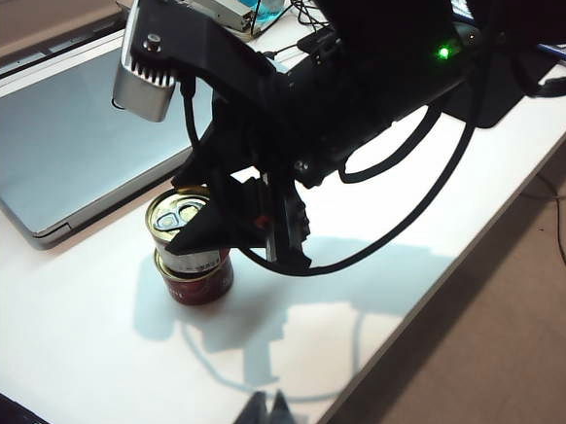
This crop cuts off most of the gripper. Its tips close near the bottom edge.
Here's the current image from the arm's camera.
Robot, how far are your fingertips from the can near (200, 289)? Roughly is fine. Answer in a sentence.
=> The can near (200, 289) is 24 cm away.
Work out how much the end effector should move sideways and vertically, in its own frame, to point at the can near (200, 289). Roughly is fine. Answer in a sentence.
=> It's 7 cm to the left and 11 cm down in the gripper's frame.
